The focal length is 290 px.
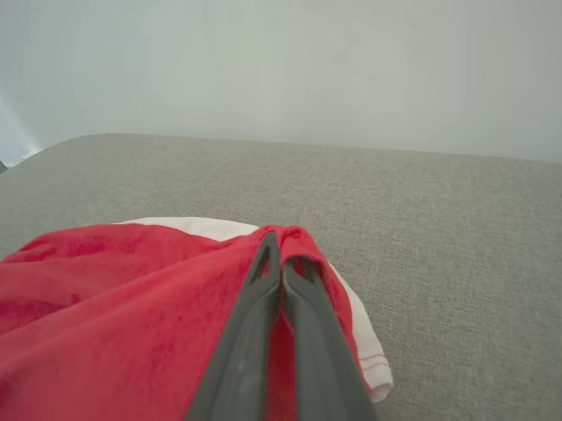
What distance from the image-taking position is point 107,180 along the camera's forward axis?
12.88 inches

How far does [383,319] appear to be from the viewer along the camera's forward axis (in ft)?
0.508

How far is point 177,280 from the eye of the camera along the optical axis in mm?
144

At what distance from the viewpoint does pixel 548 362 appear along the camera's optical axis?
12.7 cm

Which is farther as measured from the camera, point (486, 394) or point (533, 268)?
point (533, 268)

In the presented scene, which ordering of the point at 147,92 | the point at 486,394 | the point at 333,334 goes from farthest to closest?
the point at 147,92
the point at 486,394
the point at 333,334

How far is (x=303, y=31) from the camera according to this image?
15.93 inches

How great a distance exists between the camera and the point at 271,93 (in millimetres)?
483

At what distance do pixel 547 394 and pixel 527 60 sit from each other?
375mm

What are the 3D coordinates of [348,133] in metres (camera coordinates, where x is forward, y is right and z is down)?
(0.472, 0.111, -0.128)

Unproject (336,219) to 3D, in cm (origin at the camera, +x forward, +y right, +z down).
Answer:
(22.0, 4.3, 0.7)

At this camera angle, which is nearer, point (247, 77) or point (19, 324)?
point (19, 324)

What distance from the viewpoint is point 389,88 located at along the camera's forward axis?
405 millimetres

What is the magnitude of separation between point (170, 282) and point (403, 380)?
122mm

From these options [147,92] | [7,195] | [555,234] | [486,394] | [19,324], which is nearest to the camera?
[486,394]

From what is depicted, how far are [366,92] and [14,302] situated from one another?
44.2cm

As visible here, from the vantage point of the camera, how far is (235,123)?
55.1cm

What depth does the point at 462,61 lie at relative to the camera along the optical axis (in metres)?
0.349

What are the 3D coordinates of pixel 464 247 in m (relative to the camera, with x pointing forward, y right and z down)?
(0.184, 0.121, 0.025)

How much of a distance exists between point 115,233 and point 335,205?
0.163 m

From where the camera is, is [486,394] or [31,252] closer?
[486,394]

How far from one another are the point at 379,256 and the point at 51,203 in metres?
0.334

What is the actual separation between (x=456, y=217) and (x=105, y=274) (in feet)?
0.780
